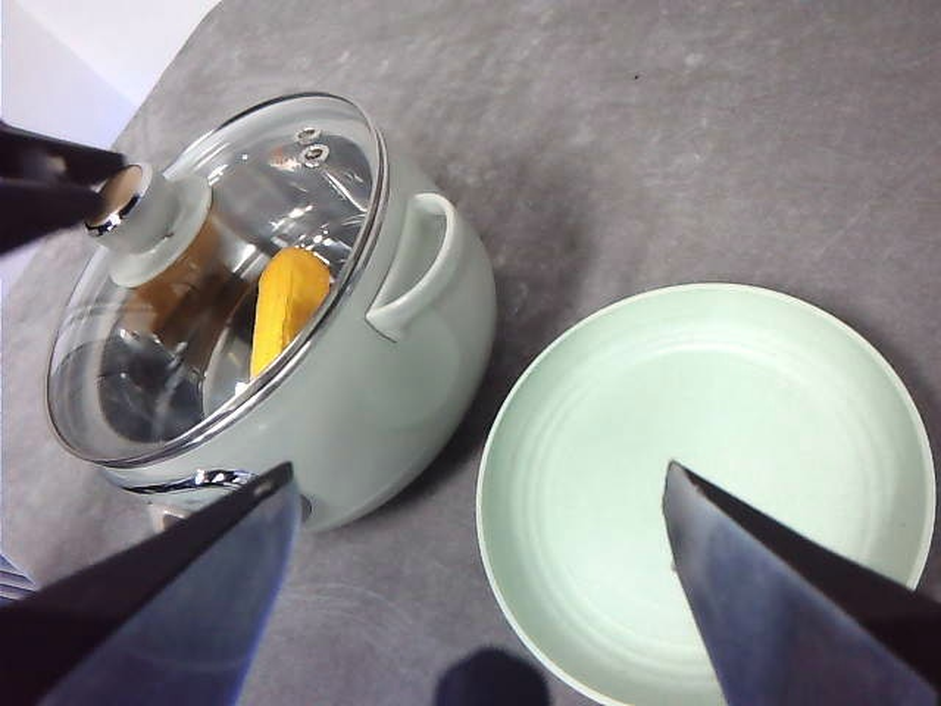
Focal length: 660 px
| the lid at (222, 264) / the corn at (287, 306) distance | 76 mm |
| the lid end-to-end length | 233 mm |
